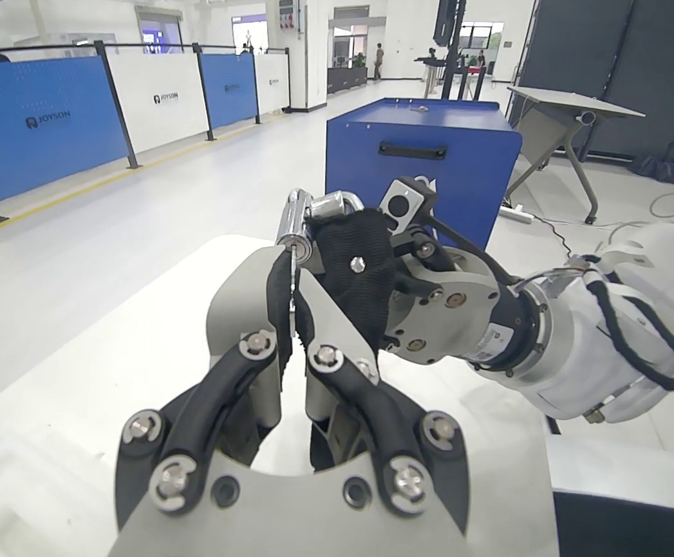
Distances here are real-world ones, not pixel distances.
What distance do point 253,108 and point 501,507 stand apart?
5077 millimetres

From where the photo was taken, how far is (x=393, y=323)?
18.6 centimetres

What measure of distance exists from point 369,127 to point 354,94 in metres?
6.04

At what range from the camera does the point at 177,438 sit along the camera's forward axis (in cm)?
6.3

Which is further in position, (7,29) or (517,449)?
(7,29)

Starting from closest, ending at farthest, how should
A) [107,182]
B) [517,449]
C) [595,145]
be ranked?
[517,449] → [107,182] → [595,145]

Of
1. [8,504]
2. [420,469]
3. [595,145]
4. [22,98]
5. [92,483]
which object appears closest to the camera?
[420,469]

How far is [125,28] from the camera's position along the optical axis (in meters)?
4.37

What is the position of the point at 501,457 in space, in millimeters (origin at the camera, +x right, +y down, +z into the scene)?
(160, 174, 313)

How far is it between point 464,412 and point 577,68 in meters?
3.87

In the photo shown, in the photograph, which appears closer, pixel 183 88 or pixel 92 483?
pixel 92 483

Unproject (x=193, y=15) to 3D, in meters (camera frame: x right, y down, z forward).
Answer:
(-2.508, -4.689, 4.906)

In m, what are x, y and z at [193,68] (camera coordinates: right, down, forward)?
(-1.662, -2.470, 3.303)

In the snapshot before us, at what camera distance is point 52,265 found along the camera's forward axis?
1.56 meters

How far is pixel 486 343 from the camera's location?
196mm

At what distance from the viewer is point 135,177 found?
2.82m

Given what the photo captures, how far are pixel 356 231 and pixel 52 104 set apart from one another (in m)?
3.47

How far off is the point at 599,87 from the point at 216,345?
4103 millimetres

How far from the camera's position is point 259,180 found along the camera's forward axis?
2712 millimetres

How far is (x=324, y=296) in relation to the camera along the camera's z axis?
0.12 meters

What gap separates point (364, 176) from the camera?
74.9cm

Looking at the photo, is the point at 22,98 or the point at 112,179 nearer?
the point at 22,98

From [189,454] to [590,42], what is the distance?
411.8 centimetres
